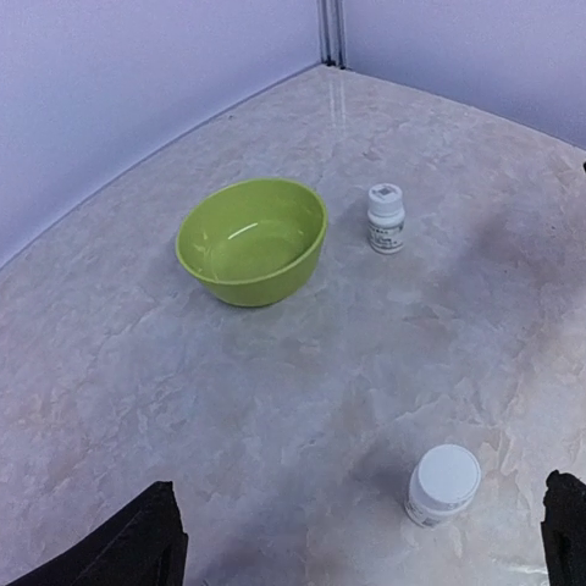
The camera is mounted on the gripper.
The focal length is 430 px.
If this photo were mirrored side-to-side, on which side of centre would the lid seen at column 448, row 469 be: left or right? Answer in JSON.
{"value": "left"}

Which half of the photo could be discarded by mistake without losing the lid, right or left? Answer in JSON.
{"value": "left"}

After a quarter turn to the left, which edge would the small white bottle seen at column 386, row 204 be closer to, the top or bottom? Answer in JSON.
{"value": "top"}

